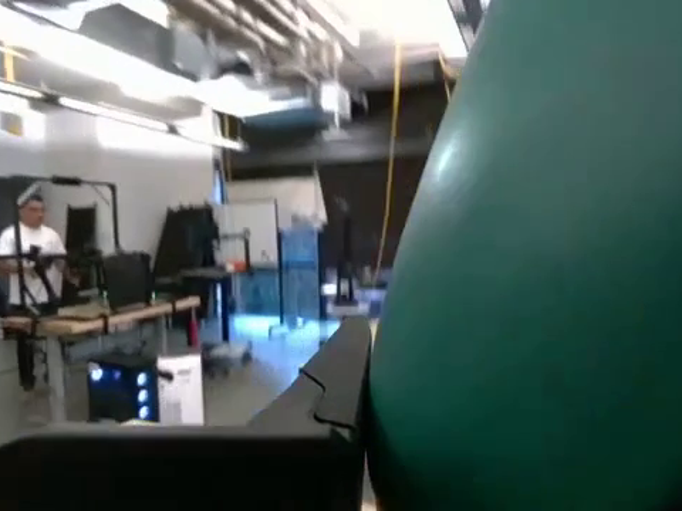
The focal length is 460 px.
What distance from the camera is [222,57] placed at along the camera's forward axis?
3.758m

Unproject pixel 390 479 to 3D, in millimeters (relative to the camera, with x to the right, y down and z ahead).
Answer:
(7, 33, 68)

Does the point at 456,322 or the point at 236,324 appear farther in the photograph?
the point at 236,324

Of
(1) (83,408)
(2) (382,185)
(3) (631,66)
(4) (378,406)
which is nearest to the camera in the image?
(3) (631,66)

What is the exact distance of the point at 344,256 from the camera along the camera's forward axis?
180.36 inches

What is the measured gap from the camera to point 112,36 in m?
2.982

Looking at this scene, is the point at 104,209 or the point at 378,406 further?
the point at 104,209

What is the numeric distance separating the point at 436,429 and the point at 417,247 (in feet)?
0.085

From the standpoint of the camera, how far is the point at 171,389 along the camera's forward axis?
5.781 ft

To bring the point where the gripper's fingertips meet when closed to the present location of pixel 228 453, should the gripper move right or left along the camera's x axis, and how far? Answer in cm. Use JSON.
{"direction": "left", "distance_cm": 1.9}

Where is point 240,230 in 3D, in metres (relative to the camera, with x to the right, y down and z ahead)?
(-1.079, -0.266, 4.962)

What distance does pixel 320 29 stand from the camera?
3.626m

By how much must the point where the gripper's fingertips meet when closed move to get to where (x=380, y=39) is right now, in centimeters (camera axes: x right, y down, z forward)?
(32.5, -188.0, 384.5)

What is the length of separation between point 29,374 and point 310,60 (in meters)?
3.545

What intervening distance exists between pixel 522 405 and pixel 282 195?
195.91 inches

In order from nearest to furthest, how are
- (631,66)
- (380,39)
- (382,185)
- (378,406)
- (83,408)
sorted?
(631,66) < (378,406) < (83,408) < (380,39) < (382,185)

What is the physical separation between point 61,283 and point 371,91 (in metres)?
3.387

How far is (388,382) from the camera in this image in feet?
0.229

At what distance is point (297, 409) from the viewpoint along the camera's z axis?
0.208ft

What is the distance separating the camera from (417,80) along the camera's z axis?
4698 mm

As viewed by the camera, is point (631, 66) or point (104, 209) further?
point (104, 209)

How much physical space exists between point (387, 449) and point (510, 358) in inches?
1.00

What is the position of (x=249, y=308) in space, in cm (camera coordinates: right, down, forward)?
(-102.3, 59.6, 513.4)

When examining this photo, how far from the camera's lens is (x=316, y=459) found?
1.38 inches

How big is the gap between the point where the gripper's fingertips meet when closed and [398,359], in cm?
4.1

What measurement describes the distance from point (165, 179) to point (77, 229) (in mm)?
1092

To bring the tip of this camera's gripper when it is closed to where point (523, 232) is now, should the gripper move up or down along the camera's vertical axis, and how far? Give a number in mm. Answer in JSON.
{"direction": "up", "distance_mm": 23}
